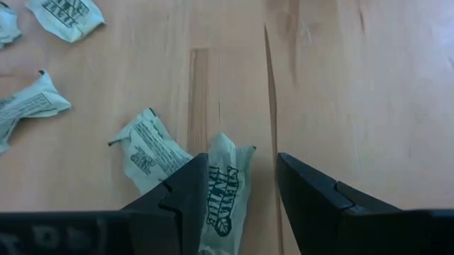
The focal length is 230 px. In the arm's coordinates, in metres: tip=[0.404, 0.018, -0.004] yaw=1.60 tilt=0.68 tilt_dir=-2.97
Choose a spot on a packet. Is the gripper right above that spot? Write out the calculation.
Packet: pixel (234, 159)
Spot straight below the gripper: (247, 166)
Error right in the image ≈ -0.006 m
Error up in the image ≈ 0.002 m
Image right, in the arm's axes = (cos(yaw), sin(yaw)) = (cos(1.60), sin(1.60)) = (-0.029, 1.000)
Image up, in the arm's axes = (-sin(yaw), cos(yaw)) = (-1.000, -0.029)
Move = error right × image right + error up × image up = -0.006 × (-0.029, 1.000) + 0.002 × (-1.000, -0.029) = (-0.002, -0.006) m
Target = tip + move = (0.404, 0.018) + (-0.002, -0.006) = (0.402, 0.012) m
Distance to move = √((-0.002)² + (-0.006)²) = 0.006 m
Lined up (within 0.02 m)? 0.006 < 0.02, so yes
